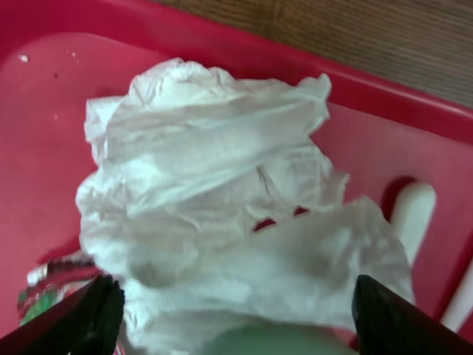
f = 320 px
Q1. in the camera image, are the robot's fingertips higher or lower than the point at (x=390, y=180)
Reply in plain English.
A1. In the camera image, the robot's fingertips appear lower than the point at (x=390, y=180).

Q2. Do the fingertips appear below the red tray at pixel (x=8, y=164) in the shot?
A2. Yes.

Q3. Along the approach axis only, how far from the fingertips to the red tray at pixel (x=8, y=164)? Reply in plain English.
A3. 41 millimetres along the approach axis.

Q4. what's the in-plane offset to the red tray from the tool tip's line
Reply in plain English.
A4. Translate 88 millimetres to the left and 24 millimetres up.

